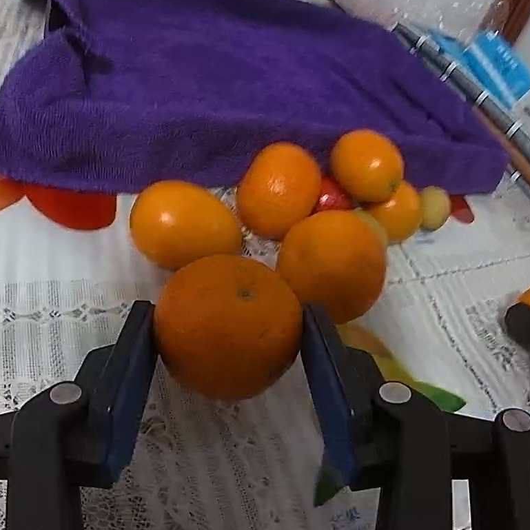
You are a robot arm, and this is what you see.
Can you tell how far the red fruit at [76, 209] is from the camera? Measure in mm.
Answer:
162 millimeters
Looking at the small orange at [226, 316], how wide is it? Measure in mm.
Answer:
38 millimeters
